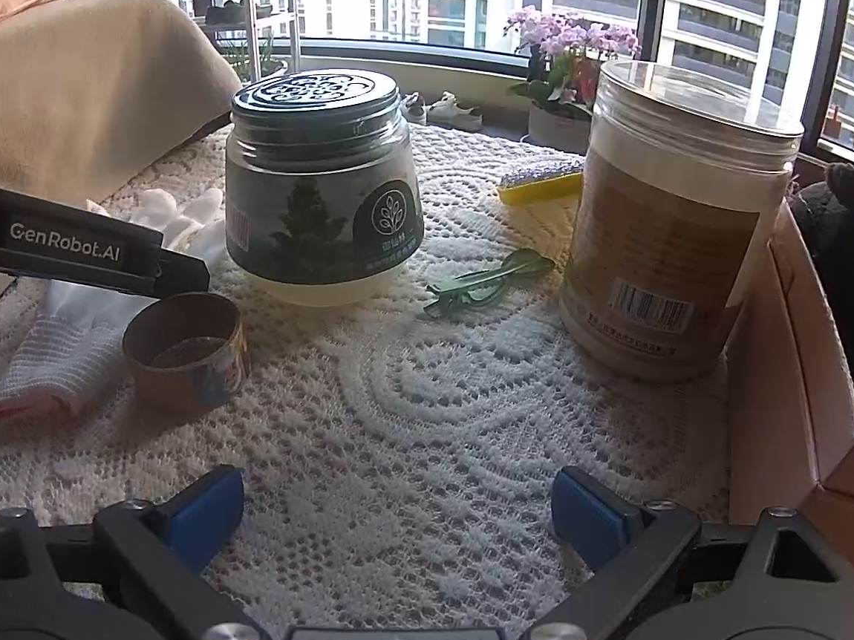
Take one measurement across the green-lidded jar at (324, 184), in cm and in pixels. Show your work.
Actual span ≈ 7.8 cm
Edges: (225, 200), (416, 171)
Span in the image = √((416 − 225)² + (200 − 171)²) = 193 px
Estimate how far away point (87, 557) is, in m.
0.074
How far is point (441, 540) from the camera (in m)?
0.152
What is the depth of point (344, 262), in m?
0.209
